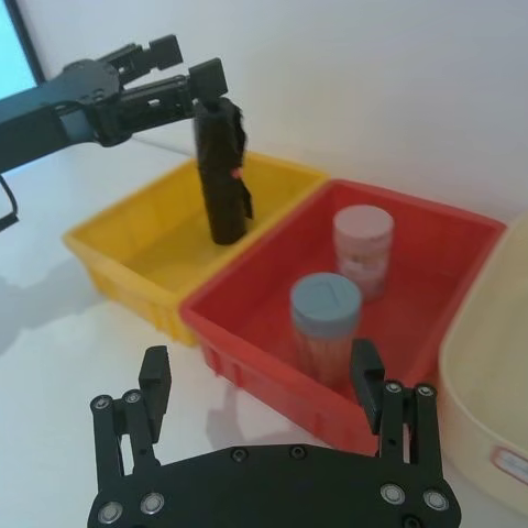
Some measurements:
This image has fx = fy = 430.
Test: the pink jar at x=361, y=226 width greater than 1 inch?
yep
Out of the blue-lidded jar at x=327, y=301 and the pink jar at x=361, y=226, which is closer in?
the blue-lidded jar
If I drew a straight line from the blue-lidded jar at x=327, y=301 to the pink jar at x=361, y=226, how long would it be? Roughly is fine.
4 inches
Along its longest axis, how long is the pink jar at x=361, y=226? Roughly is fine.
3 inches
